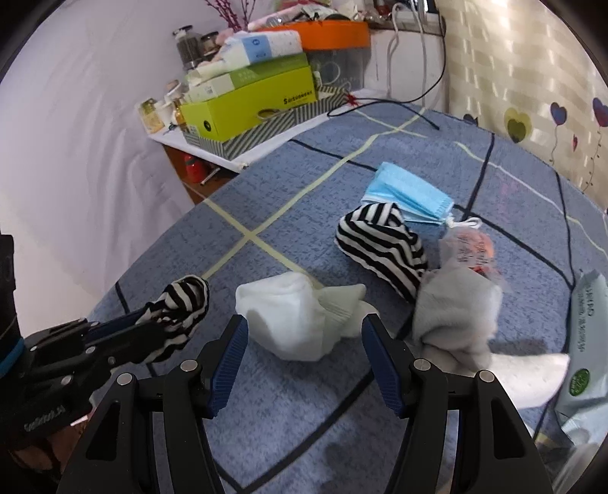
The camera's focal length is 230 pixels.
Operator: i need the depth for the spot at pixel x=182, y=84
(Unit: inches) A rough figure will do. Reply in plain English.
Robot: In camera coordinates, the spot at pixel x=182, y=84 has a depth of 19 inches.
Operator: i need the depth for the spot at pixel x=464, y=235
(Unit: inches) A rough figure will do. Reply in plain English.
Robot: In camera coordinates, the spot at pixel x=464, y=235 has a depth of 6 inches.
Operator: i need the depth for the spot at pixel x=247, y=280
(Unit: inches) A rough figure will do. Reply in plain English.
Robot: In camera coordinates, the spot at pixel x=247, y=280 has a depth of 8 inches.
